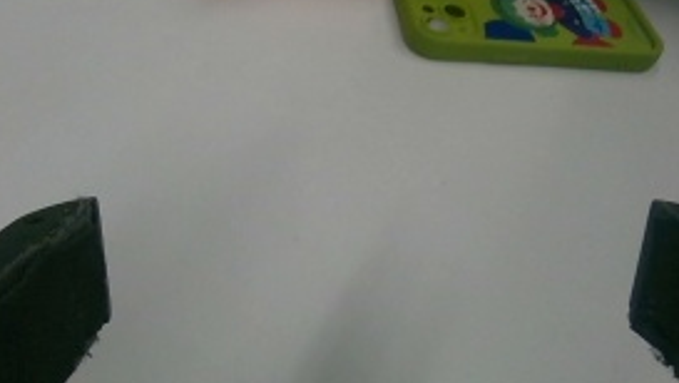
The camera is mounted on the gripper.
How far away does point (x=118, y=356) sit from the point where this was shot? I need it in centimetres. 17.5
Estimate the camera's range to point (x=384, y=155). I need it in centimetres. 24.4
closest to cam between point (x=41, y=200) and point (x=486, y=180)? point (x=41, y=200)
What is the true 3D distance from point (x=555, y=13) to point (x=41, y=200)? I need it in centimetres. 28.6
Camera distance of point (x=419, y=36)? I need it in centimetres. 28.3
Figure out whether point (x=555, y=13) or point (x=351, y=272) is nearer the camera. point (x=351, y=272)
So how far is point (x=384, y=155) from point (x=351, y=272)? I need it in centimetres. 6.2
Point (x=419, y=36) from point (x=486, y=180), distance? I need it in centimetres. 8.8
